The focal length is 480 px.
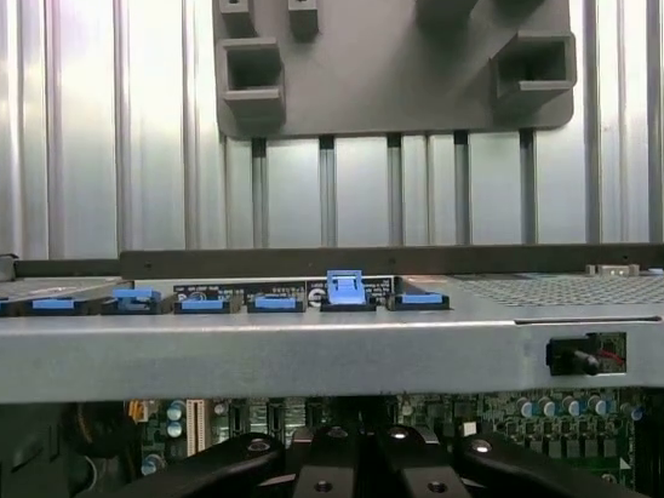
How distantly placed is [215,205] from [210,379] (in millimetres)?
180

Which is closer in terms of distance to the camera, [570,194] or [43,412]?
[43,412]

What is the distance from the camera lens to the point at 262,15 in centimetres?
27.1

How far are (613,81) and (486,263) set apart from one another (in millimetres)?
139

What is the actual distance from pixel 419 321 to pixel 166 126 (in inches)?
8.59

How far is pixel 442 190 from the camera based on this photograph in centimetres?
28.1

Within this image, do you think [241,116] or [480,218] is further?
[480,218]

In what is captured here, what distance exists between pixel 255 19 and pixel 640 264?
0.850 ft

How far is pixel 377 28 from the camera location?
274mm

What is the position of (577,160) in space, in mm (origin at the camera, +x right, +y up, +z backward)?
(147, 53, -283)

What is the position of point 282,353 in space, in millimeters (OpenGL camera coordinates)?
(-11, -24, -110)

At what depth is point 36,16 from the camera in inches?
10.73

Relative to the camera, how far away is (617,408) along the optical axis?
0.263 metres

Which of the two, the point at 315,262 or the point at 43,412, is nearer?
the point at 43,412

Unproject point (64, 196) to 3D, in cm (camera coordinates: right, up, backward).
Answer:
(-15.3, 3.0, -27.4)

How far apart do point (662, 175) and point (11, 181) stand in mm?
384

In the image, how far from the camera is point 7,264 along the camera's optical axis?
0.260 metres

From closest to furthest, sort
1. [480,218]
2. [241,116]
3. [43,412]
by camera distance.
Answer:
[43,412] → [241,116] → [480,218]

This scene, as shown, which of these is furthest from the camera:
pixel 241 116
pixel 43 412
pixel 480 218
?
pixel 480 218

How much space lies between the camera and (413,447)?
103mm

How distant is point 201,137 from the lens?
0.907ft

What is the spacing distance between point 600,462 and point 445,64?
0.242 m

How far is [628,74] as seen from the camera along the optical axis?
28.3 cm
